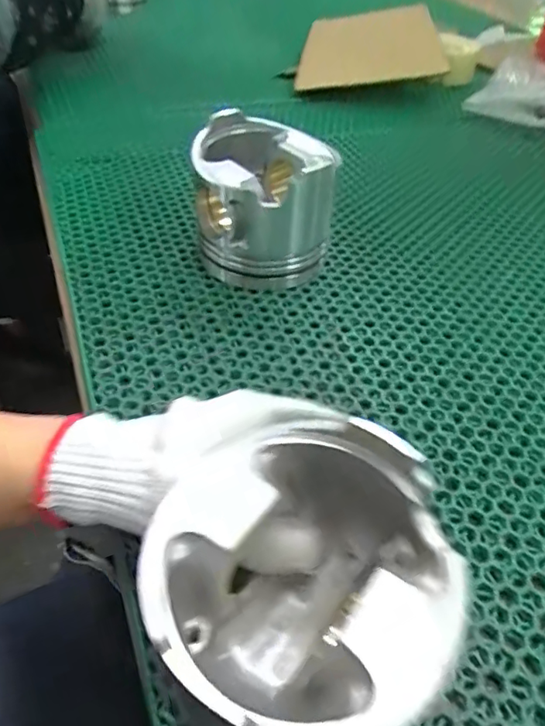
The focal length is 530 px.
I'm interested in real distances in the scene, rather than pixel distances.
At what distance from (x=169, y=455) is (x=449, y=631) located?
0.407 ft

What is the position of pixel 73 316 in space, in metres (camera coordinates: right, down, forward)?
(-0.153, -0.035, 0.408)

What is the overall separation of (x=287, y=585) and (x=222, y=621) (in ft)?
0.112

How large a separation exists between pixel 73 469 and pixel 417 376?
0.242m

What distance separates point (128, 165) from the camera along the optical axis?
0.564m

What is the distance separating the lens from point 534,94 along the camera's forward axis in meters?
0.677

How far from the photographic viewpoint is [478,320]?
0.422 m

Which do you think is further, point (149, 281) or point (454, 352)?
point (149, 281)

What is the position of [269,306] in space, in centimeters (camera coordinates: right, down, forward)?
(-0.2, -4.5, 42.3)

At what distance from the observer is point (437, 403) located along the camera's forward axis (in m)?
0.360

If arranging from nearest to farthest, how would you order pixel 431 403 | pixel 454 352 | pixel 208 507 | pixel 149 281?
pixel 208 507 < pixel 431 403 < pixel 454 352 < pixel 149 281

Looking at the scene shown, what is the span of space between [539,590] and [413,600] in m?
0.130

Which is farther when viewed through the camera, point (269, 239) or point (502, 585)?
point (269, 239)

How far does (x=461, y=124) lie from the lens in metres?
0.698

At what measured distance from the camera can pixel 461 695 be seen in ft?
0.789

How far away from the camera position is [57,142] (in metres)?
0.726

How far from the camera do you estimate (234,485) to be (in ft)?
0.693

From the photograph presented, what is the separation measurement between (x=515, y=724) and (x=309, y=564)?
0.386 feet

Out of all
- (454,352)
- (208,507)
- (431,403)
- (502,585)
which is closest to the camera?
(208,507)

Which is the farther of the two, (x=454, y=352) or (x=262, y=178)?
(x=262, y=178)

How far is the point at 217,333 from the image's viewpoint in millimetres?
396

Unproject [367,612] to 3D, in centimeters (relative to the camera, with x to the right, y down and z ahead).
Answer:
(3.3, 8.6, 18.2)

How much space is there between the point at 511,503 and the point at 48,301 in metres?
0.753
